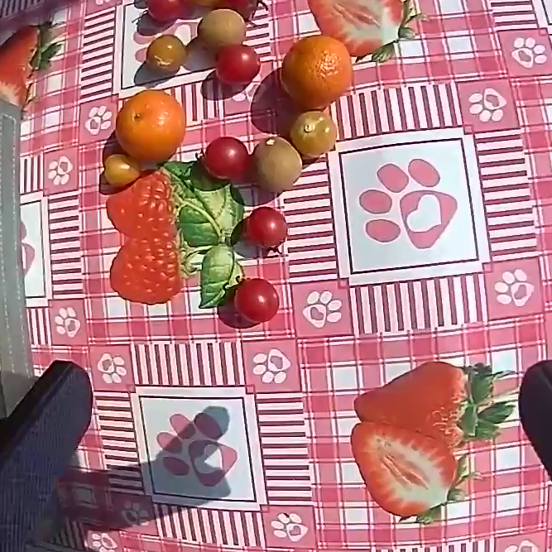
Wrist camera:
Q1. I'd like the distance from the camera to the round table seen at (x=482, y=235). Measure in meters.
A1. About 0.247 m

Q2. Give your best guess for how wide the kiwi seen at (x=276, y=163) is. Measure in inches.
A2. About 1.0 in

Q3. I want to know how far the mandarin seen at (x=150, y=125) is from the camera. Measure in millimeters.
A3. About 257 mm

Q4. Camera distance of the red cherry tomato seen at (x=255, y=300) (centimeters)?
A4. About 24.8 cm

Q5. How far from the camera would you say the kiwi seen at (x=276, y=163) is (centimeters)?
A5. About 24.9 cm

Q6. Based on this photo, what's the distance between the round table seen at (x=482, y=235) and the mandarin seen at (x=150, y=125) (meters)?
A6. About 0.181 m

